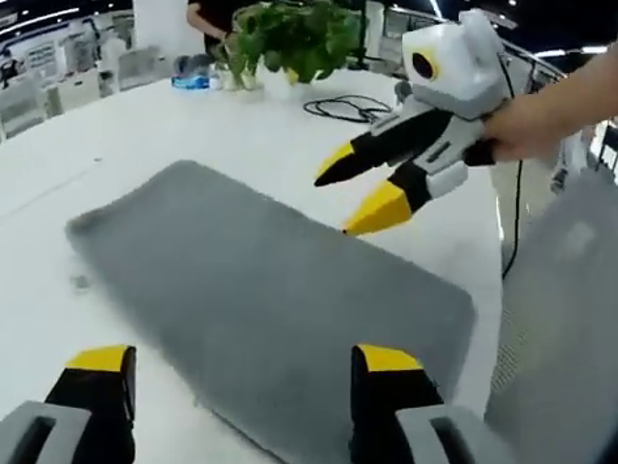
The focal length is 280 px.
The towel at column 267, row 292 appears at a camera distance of 8 inches.
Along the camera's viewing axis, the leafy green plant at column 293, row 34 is 21 inches out.
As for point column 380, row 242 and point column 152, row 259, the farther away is point column 380, row 242.
